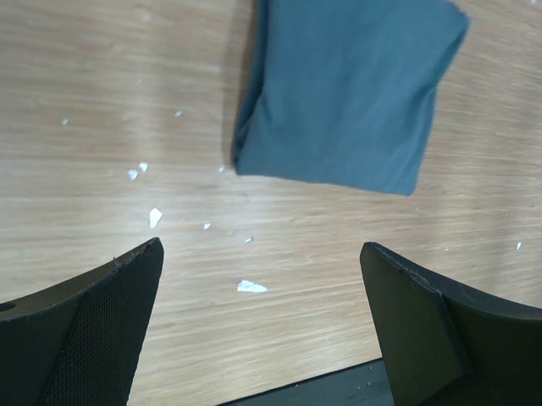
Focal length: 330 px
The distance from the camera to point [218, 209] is 30.9 centimeters.
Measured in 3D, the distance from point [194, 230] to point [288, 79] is 15.4 centimeters.
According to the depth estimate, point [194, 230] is 30.4 centimeters from the camera.
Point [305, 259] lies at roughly 36.9 centimeters from the camera.
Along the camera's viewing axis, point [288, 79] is 25.5 centimeters out.
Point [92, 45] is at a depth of 23.5 centimeters.
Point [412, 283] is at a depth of 9.8 centimeters.
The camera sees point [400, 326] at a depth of 10.7 centimeters.
